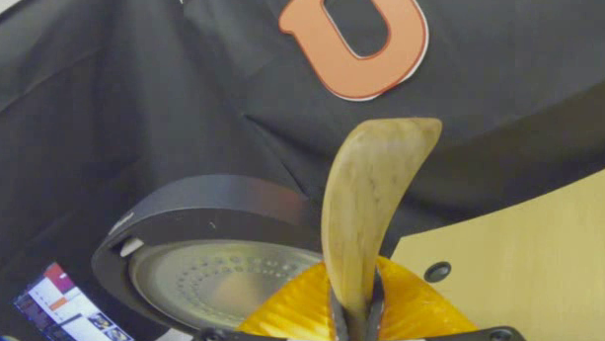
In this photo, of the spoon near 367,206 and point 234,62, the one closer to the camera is the spoon near 367,206.
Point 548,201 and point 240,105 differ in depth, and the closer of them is point 548,201.
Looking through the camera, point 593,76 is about 32.7 centimeters away.
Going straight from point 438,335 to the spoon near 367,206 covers 5.2 centimeters.
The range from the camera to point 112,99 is 78.8 centimeters.
